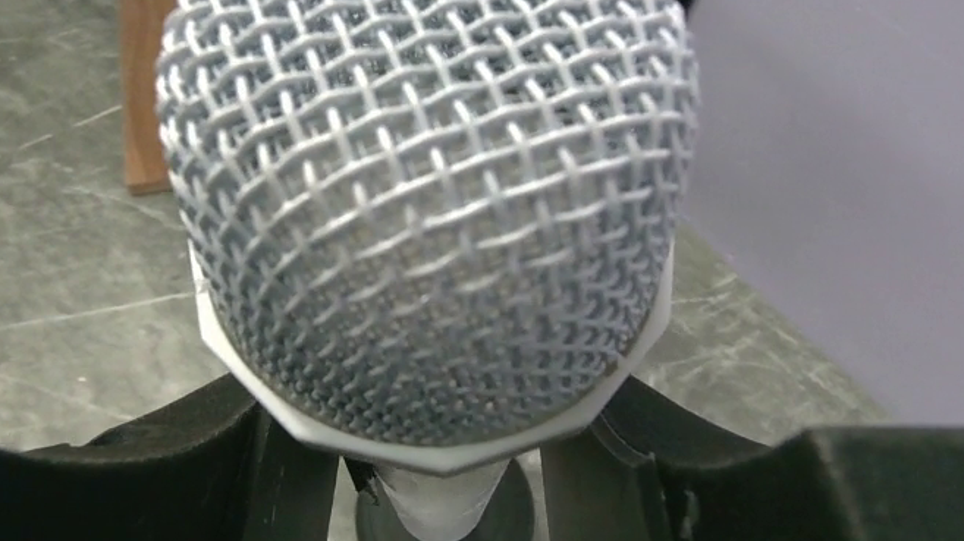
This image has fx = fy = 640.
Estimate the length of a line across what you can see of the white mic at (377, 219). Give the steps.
True span: about 5.0 cm
Endpoints: (182, 219), (674, 219)
Span in the image = 674 - 182 = 492 px
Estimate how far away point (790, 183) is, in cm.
47.1
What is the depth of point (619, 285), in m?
0.065
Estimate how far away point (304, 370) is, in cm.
6.6
